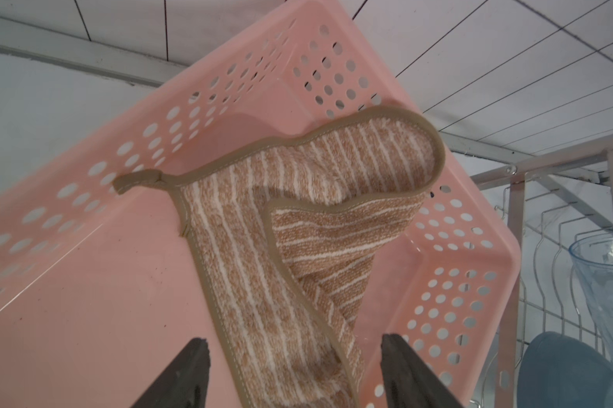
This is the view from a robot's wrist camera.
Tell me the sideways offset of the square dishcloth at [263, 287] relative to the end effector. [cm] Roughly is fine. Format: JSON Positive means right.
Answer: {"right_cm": -1}
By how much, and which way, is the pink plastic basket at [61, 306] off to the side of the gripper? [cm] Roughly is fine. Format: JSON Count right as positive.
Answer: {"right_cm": -13}
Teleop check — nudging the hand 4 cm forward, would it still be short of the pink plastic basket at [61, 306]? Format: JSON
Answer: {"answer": true}
